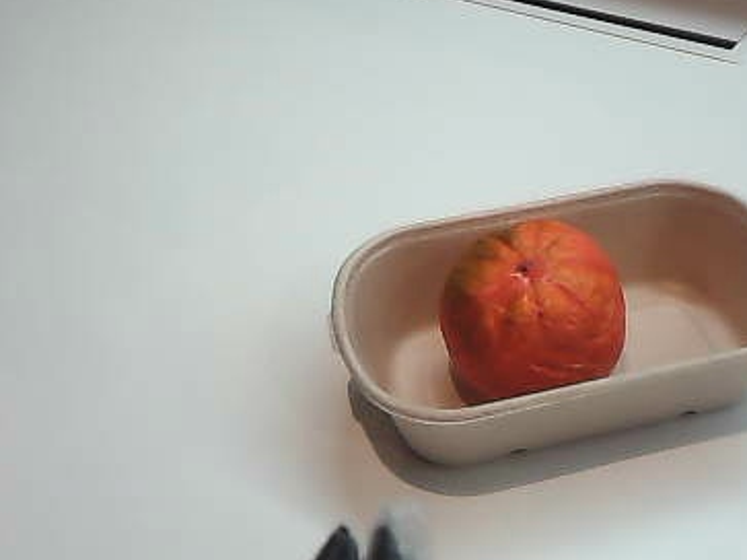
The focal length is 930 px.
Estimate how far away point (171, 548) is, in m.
0.34
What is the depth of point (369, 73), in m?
0.63
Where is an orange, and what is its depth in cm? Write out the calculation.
Pixel: (531, 309)
Edges: (439, 326), (621, 286)
Apparent size = √((621 - 439)² + (326 - 286)²) = 186 px
Physical size ≈ 7.3 cm
Depth = focal length · physical size / apparent size = 930 · 7.3 / 186 = 36.5 cm
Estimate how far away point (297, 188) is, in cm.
52.4
